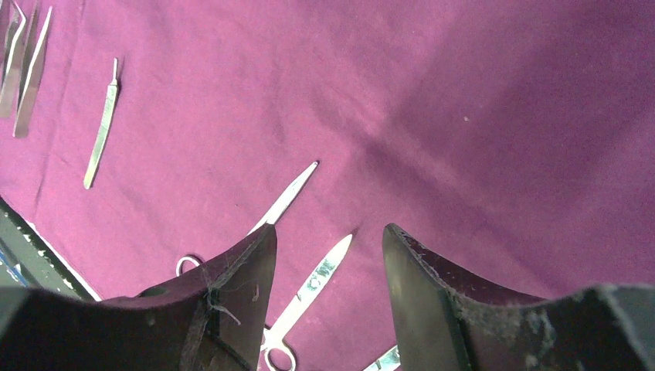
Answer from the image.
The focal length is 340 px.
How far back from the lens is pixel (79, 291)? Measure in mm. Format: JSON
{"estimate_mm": 343}
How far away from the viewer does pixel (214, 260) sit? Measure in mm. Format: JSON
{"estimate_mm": 99}
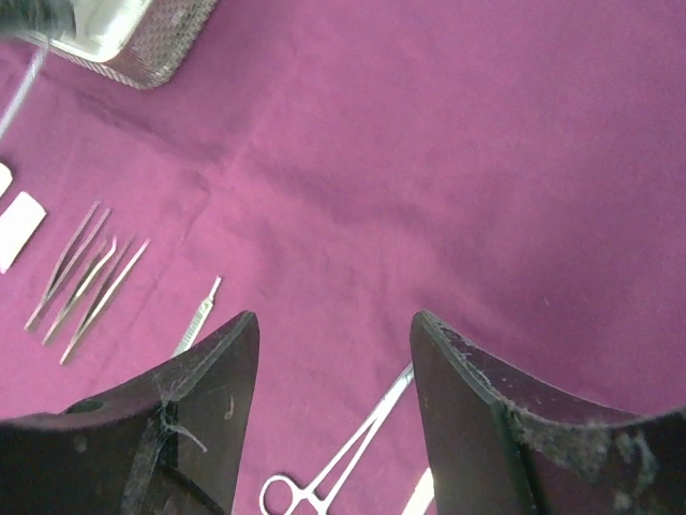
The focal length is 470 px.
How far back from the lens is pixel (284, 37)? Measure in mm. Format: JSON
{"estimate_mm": 410}
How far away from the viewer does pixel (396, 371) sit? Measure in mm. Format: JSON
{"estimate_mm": 321}
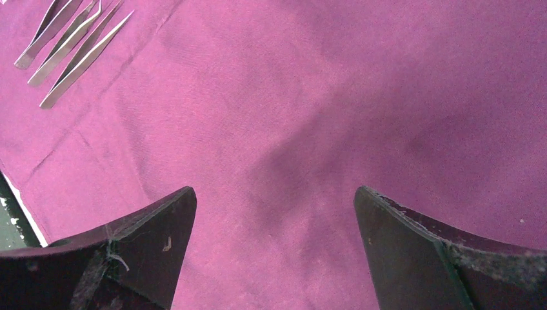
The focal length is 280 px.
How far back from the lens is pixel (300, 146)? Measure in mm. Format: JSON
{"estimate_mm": 198}
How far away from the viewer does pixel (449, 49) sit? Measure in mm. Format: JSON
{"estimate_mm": 170}
